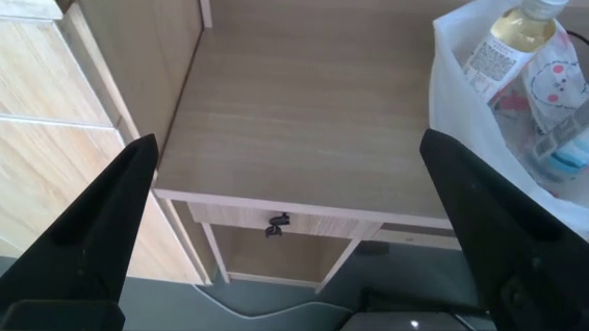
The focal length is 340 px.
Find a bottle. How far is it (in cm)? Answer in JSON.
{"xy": [522, 30], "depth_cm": 40.1}
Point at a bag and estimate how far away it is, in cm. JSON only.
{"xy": [460, 113], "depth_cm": 39.8}
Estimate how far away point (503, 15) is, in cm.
42.2
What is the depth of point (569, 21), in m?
0.640
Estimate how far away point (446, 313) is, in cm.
102.8
